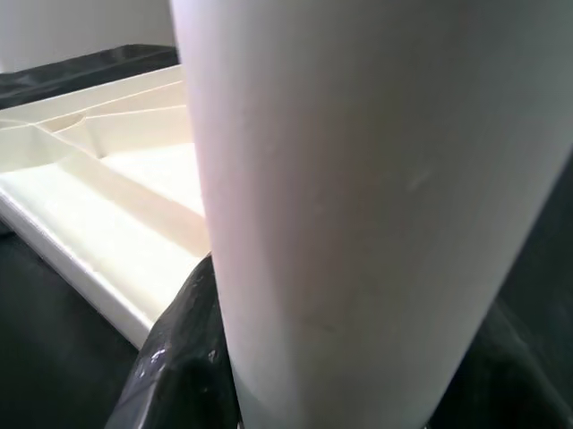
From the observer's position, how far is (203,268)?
0.235 ft

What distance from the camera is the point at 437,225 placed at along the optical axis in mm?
51

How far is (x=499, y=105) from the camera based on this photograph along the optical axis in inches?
1.68

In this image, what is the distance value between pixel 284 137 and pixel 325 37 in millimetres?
13

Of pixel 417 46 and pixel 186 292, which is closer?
pixel 417 46

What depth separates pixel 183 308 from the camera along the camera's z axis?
0.062 metres

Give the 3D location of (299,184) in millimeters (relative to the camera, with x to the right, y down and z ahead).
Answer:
(2, -4, 51)

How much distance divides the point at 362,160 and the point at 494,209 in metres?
0.021

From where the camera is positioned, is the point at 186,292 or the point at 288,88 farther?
the point at 186,292

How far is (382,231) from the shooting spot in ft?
0.169

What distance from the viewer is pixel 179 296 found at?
0.067 metres

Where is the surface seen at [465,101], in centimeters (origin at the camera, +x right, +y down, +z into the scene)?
(2.1, -1.3, 4.2)

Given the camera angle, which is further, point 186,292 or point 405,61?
point 186,292

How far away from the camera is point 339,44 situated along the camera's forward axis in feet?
0.137

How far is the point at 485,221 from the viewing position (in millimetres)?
51

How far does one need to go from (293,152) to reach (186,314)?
0.033m

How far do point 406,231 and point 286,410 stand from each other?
0.113ft

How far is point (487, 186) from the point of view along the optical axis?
4.8 centimetres

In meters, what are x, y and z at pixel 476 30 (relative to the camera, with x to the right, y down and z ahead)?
(0.020, -0.019, 0.039)
